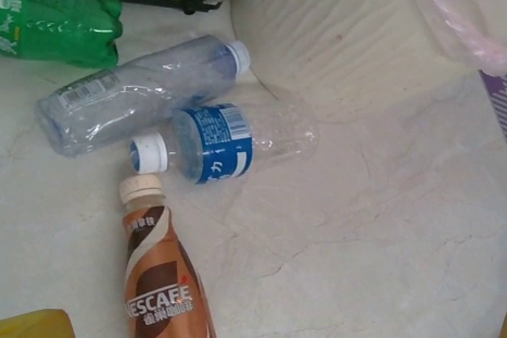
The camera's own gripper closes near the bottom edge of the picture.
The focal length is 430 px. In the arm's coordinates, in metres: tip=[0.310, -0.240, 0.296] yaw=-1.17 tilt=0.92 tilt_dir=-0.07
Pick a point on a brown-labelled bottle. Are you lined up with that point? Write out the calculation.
Brown-labelled bottle: at (164, 316)
Spot straight below the gripper: (93, 324)
Offset right in the picture ≈ 0.036 m
Offset up in the picture ≈ 0.005 m
Picture right, in the arm's axes = (cos(yaw), sin(yaw)) = (cos(-1.17), sin(-1.17)) = (0.390, -0.921)
Picture up, in the arm's axes = (-sin(yaw), cos(yaw)) = (0.921, 0.390)
Move = offset right * picture right + offset up * picture up = 0.036 * (0.390, -0.921) + 0.005 * (0.921, 0.390) = (0.019, -0.031) m
New position = tip + move = (0.310, -0.240) + (0.019, -0.031) = (0.329, -0.271) m
Length of the move = sqrt(0.019^2 + (-0.031)^2) = 0.036 m
Lined up (within 0.02 m)? 0.036 >= 0.02, so no
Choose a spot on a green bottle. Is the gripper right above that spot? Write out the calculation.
Green bottle: at (40, 12)
Spot straight below the gripper: (93, 324)
Offset right in the picture ≈ -0.072 m
Offset up in the picture ≈ 0.204 m
Picture right, in the arm's axes = (cos(yaw), sin(yaw)) = (cos(-1.17), sin(-1.17)) = (0.390, -0.921)
Picture up, in the arm's axes = (-sin(yaw), cos(yaw)) = (0.921, 0.390)
Move = offset right * picture right + offset up * picture up = -0.072 * (0.390, -0.921) + 0.204 * (0.921, 0.390) = (0.160, 0.146) m
New position = tip + move = (0.310, -0.240) + (0.160, 0.146) = (0.470, -0.094) m
Length of the move = sqrt(0.160^2 + 0.146^2) = 0.217 m
Lined up (within 0.02 m)? 0.217 >= 0.02, so no
